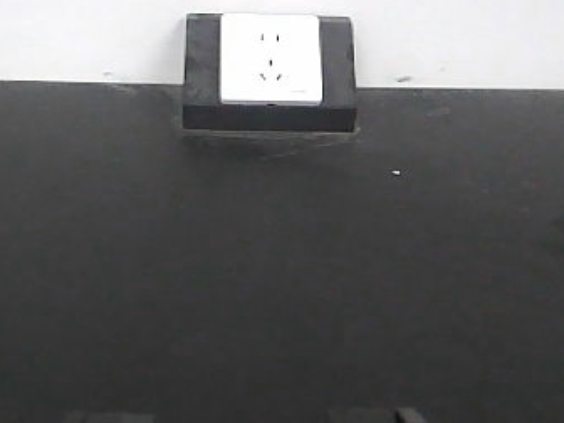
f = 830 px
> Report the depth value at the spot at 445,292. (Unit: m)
About 0.537 m.
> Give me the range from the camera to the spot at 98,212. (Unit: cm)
About 58.9 cm.
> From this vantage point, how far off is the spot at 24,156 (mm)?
About 646 mm.
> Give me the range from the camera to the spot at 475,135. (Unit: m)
About 0.715 m.
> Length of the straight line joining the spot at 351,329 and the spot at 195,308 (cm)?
About 9.7 cm.
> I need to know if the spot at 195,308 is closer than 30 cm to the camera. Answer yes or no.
No.
